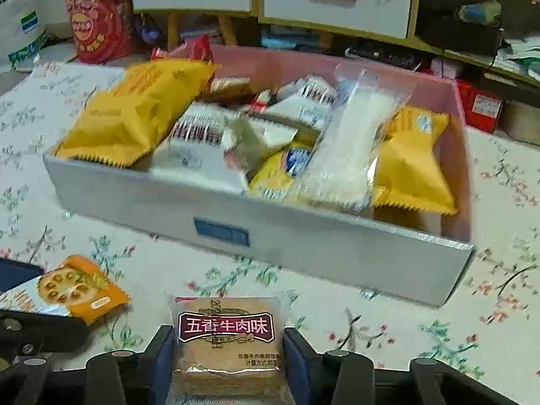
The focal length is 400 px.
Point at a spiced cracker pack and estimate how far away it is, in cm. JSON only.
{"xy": [227, 348], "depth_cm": 13.2}
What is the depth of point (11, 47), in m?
1.31
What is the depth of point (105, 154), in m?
0.22
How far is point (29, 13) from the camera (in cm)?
127.4
